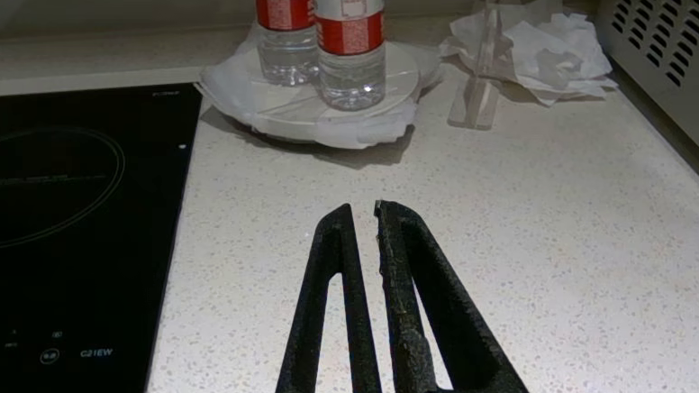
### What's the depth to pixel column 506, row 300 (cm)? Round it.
around 41 cm

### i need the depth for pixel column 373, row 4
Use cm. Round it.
around 51 cm

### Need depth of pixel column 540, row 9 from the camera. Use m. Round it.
around 0.70 m

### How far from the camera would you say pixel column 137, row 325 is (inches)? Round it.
around 15 in

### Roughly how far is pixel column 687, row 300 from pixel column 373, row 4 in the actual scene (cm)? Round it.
around 34 cm

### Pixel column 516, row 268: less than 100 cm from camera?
yes

